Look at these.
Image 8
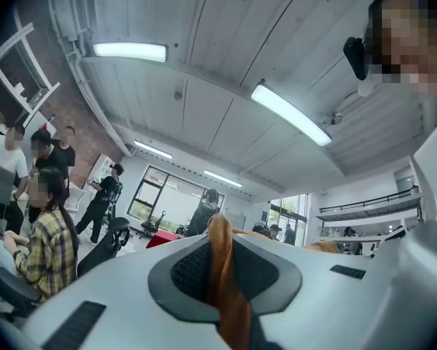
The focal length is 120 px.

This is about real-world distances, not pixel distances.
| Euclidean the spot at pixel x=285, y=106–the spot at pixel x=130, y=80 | 253 cm. |
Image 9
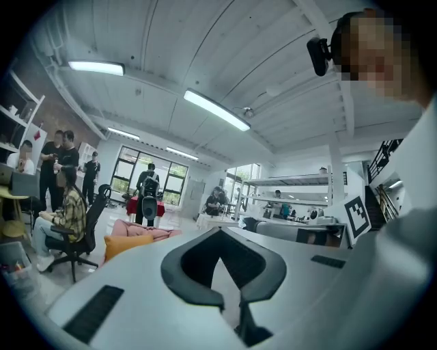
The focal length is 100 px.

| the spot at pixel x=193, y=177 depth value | 544 cm. |
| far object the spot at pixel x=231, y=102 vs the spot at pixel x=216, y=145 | The spot at pixel x=216, y=145. |
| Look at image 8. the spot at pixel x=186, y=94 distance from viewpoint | 163 cm. |
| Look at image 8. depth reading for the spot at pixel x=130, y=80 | 149 cm. |
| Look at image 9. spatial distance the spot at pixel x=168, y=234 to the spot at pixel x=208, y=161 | 446 cm. |
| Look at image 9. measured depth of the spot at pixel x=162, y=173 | 484 cm. |
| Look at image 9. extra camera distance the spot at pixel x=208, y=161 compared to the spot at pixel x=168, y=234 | 427 cm. |
